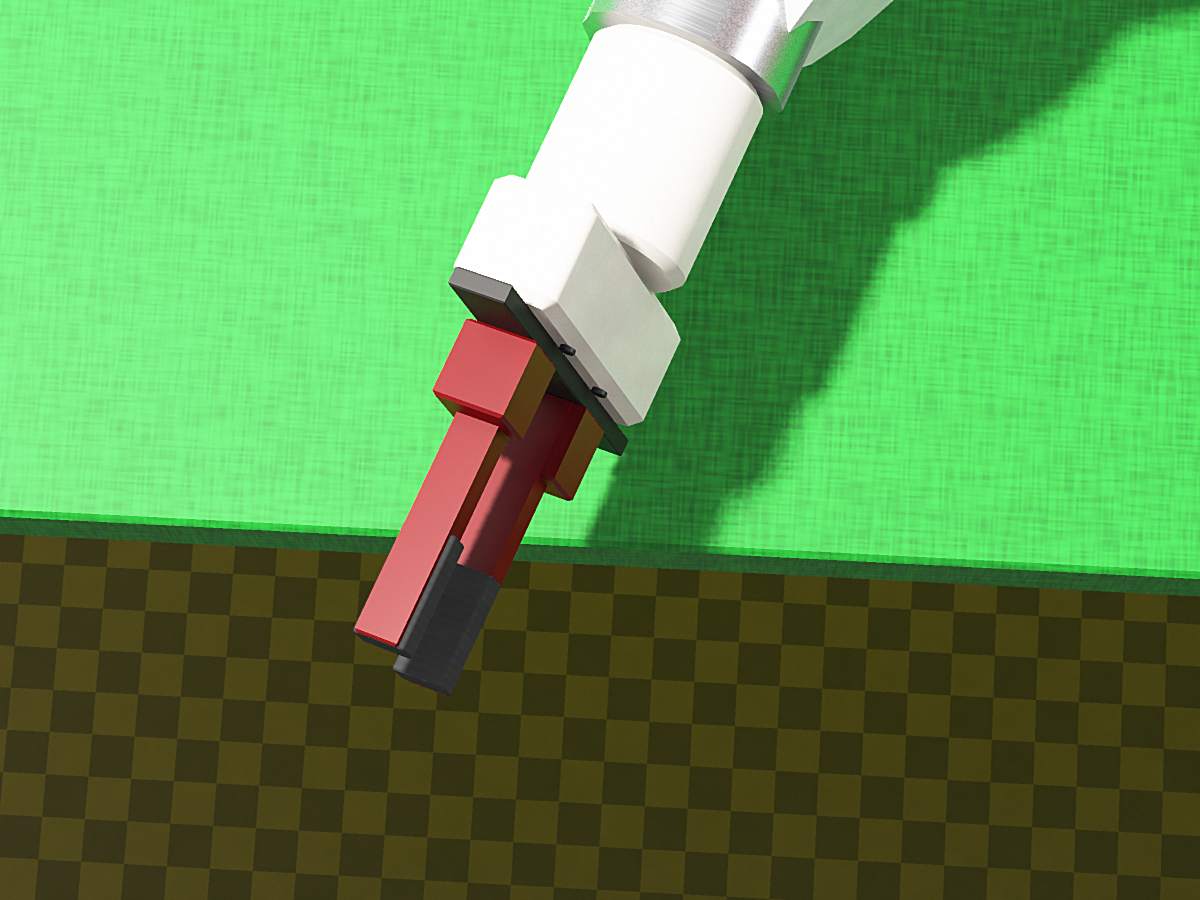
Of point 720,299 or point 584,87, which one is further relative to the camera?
point 720,299

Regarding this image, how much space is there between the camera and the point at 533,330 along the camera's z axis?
3.842ft

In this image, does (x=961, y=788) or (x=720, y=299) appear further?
(x=961, y=788)

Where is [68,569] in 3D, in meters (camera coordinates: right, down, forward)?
(-0.287, 0.065, 2.241)

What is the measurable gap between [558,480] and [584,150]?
0.097 metres

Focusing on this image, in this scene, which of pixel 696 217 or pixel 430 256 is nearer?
pixel 696 217

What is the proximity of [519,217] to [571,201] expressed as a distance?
0.051 ft

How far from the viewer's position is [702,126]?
1.201 m

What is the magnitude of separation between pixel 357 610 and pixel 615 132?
106.1cm

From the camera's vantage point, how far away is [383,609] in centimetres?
116.6

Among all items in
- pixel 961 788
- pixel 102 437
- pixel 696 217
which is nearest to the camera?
pixel 696 217

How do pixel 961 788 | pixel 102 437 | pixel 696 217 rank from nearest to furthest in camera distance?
1. pixel 696 217
2. pixel 102 437
3. pixel 961 788

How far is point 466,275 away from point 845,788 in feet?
3.579

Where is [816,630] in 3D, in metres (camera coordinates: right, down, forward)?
(0.116, 0.097, 2.228)

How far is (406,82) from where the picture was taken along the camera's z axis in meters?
1.324

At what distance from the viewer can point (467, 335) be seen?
117.7cm

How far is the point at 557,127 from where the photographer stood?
1.210 meters

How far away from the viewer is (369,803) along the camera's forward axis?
7.246 ft

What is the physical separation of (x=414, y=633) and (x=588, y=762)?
1.053 meters

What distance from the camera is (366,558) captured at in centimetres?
224.0

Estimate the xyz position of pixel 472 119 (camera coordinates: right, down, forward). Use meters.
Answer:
(-0.041, -0.105, 1.321)

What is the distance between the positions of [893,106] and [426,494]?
237mm

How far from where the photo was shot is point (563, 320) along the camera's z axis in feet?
3.842
